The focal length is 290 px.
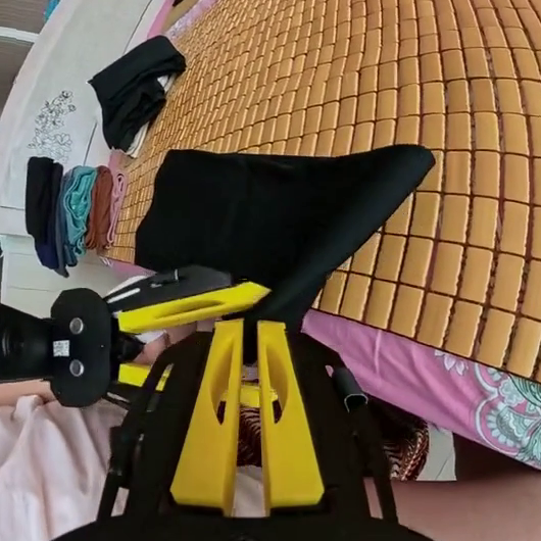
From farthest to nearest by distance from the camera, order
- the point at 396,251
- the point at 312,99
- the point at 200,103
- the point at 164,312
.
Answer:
1. the point at 200,103
2. the point at 312,99
3. the point at 396,251
4. the point at 164,312

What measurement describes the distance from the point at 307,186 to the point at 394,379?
0.617ft

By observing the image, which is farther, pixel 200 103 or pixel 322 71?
pixel 200 103

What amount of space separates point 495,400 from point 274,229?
24.1cm

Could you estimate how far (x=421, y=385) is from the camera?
0.191 metres

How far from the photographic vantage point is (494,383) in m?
0.150

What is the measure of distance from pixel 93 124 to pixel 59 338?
4.015ft

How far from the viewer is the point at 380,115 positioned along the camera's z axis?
0.243 m

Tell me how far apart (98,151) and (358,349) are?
49.33 inches

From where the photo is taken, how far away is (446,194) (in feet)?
0.634

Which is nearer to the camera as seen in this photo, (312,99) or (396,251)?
(396,251)

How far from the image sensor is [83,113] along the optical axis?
95.5 centimetres

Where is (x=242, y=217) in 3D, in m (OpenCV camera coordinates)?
(-0.031, -0.059, 0.319)

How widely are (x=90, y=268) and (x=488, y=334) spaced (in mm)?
1457

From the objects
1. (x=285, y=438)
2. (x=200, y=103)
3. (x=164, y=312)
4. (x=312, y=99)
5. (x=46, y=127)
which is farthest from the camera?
(x=46, y=127)

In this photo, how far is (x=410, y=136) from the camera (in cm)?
21.9

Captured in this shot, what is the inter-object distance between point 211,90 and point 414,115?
1.338 ft

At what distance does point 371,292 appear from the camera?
223mm

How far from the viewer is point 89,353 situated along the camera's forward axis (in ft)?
0.480

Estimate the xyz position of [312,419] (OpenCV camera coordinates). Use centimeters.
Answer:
(1.2, 4.0, 7.1)

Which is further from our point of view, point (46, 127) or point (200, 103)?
point (46, 127)

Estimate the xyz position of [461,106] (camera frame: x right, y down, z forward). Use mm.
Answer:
(155, -139, 189)

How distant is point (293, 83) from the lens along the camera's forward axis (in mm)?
337
